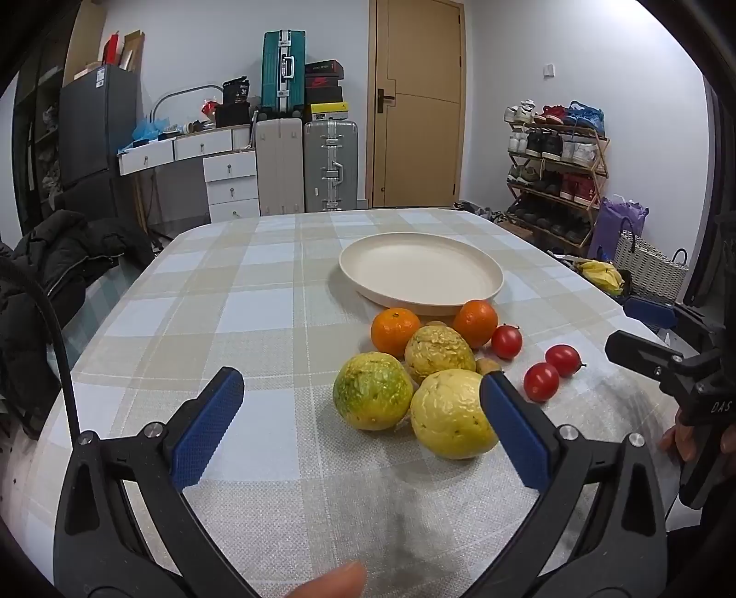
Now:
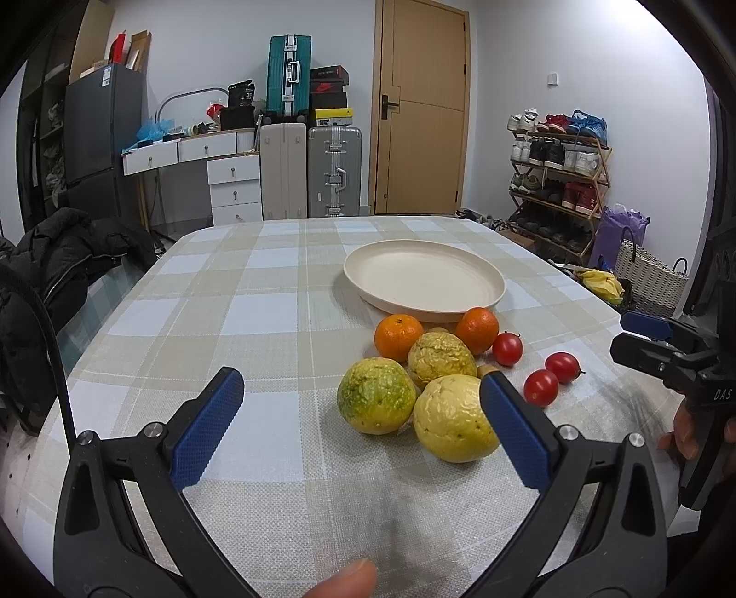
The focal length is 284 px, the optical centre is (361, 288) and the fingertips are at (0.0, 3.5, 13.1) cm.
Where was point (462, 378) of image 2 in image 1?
[460, 373]
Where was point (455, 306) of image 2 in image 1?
[452, 299]
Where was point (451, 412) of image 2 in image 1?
[448, 408]
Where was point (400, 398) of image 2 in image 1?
[396, 392]
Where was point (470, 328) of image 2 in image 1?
[468, 321]
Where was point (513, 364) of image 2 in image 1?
[512, 357]
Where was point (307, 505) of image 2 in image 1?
[304, 505]
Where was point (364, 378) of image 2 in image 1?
[359, 372]
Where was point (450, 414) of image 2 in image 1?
[446, 410]
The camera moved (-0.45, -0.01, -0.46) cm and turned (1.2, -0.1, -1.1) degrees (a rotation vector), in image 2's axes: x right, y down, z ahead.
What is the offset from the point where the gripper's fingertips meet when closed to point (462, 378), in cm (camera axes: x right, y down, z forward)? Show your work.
Same point in image 1: (460, 373)
Lens distortion: small
Corrected for the turn = (460, 373) rotated by (-1.2, 0.1, 1.1) degrees = (459, 381)
Parallax in x = 459 - 462 = -3 px, too small to triangulate
Depth ~ 17.9 cm
Right of the camera ~ 6.9 cm
Down from the camera ~ 6.1 cm
Offset = (right, down, depth) - fingertips = (6.9, 6.1, 17.9) - (0.0, 3.5, 13.1) = (6.9, 2.6, 4.8) cm
Would closing now pinch that exact spot? no
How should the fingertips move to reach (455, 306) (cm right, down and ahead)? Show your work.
Same point in image 1: (452, 299)
Lens distortion: small
Corrected for the turn = (452, 299) rotated by (-1.2, 0.1, 1.1) degrees = (452, 307)
Parallax in x = 452 - 455 = -3 px, too small to triangulate
Depth ~ 35.7 cm
Right of the camera ~ 12.3 cm
Down from the camera ~ 2.3 cm
Offset = (right, down, depth) - fingertips = (12.3, 2.3, 35.7) - (0.0, 3.5, 13.1) = (12.3, -1.2, 22.6) cm
Would closing now pinch that exact spot? no
